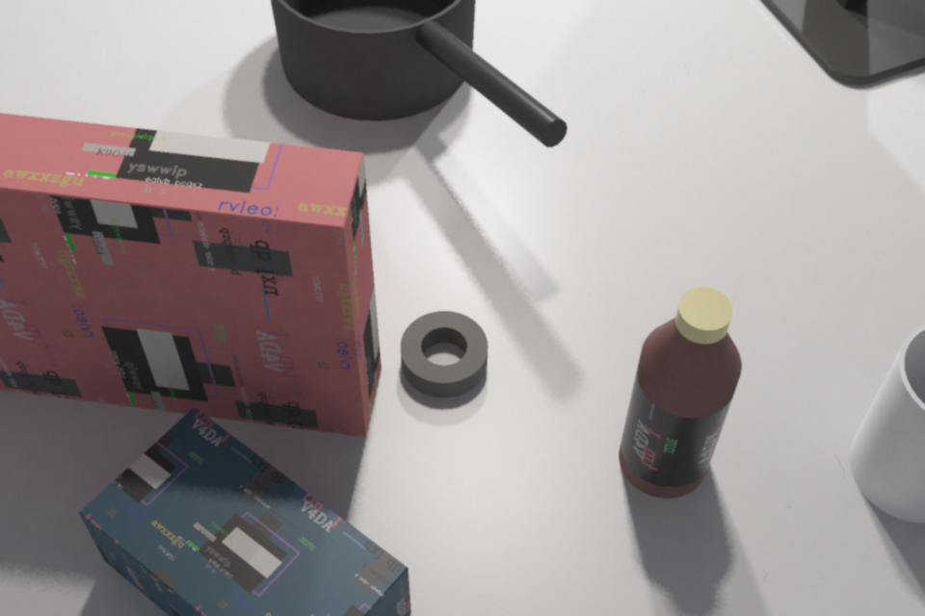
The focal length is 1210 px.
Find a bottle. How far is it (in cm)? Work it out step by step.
Location: (680, 397)
Endpoints: (635, 376), (729, 408)
Size in pixels = √((729 - 635)² + (408 - 376)²) = 99 px
True size ≈ 5.8 cm
Depth = focal length · true size / size in pixels = 1210 · 5.8 / 99 = 70.9 cm
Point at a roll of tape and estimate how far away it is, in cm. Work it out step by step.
Location: (444, 374)
Endpoints: (401, 354), (487, 354)
Size in pixels = 487 - 401 = 86 px
True size ≈ 5.9 cm
Depth = focal length · true size / size in pixels = 1210 · 5.9 / 86 = 83.0 cm
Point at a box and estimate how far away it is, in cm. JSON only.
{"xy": [236, 535], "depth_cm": 69.4}
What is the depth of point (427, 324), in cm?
84.4
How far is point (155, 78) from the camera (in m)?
1.019
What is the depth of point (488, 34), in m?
1.056
